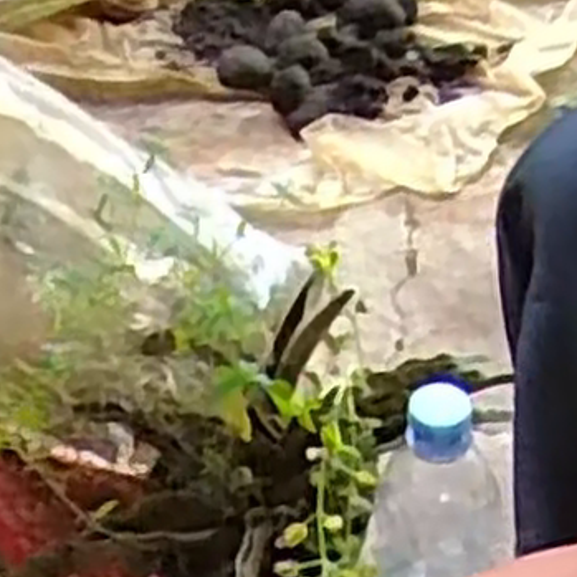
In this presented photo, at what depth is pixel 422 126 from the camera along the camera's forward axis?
4.068 feet

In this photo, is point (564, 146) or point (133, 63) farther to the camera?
point (133, 63)

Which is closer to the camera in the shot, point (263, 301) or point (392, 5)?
point (263, 301)

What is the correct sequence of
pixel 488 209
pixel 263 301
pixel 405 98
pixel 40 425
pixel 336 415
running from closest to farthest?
pixel 336 415 < pixel 40 425 < pixel 263 301 < pixel 488 209 < pixel 405 98

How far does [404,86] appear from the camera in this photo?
1295 millimetres

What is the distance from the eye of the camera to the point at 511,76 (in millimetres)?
1297

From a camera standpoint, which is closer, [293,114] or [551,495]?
[551,495]

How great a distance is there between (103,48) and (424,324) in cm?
58.2

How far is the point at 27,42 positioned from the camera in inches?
55.02

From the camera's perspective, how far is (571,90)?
4.241ft

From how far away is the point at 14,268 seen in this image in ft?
3.065

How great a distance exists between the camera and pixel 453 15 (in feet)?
4.583

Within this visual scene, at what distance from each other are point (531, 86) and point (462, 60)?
0.085 metres

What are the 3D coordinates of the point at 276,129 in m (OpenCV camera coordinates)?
(-0.012, -0.163, 1.287)

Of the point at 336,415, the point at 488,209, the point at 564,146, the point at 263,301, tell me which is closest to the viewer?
the point at 564,146

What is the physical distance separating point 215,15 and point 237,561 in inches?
32.93

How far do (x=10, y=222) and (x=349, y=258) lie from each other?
314 millimetres

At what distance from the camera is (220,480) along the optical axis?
755 mm

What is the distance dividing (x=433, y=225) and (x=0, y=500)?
1.489ft

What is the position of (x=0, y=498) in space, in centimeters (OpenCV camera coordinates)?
(-20.7, 15.1, 92.1)

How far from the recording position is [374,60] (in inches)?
51.73

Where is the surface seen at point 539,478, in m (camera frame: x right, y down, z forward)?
(0.098, 0.074, 0.491)

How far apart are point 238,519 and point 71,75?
28.99 inches
